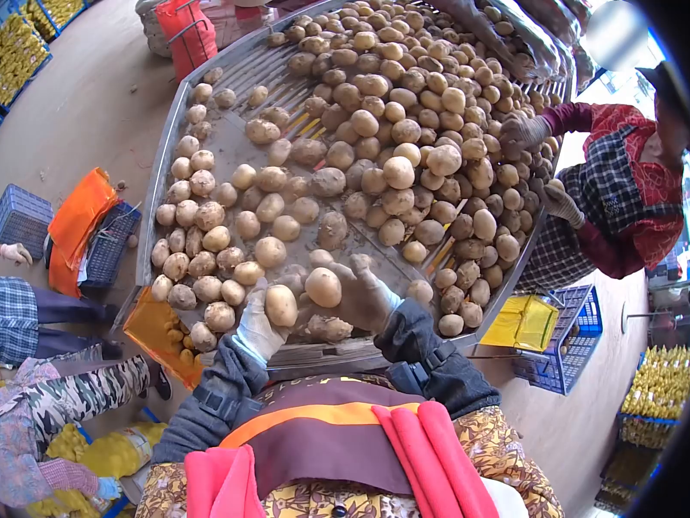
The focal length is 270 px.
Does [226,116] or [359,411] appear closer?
[359,411]

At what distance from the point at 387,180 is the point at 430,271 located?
0.230 metres

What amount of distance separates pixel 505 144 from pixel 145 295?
3.346 feet

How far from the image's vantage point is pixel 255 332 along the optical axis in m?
0.356

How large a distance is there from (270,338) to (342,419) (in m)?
0.191

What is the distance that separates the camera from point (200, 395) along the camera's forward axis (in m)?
0.293

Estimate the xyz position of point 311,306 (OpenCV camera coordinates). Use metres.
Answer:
(-0.052, 0.075, 0.407)

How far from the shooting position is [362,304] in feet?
1.300

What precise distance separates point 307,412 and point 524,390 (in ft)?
6.191

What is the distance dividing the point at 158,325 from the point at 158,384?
0.651 m

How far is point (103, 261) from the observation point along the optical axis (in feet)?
3.195

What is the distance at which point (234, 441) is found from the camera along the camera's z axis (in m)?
0.213

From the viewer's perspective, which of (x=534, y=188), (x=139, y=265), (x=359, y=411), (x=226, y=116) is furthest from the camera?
(x=534, y=188)

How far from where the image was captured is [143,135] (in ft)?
3.883

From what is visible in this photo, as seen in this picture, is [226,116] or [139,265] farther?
[226,116]

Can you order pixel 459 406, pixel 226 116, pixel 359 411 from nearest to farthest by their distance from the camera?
1. pixel 359 411
2. pixel 459 406
3. pixel 226 116

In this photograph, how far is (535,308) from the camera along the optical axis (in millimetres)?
1149

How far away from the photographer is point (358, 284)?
1.267ft

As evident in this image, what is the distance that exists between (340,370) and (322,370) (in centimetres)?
3.5

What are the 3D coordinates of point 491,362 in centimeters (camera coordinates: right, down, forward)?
(91.9, 62.4, 136.0)

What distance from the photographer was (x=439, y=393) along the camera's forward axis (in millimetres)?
325

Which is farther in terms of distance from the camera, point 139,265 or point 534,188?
point 534,188

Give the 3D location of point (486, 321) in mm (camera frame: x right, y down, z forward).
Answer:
(325, 140, 527)
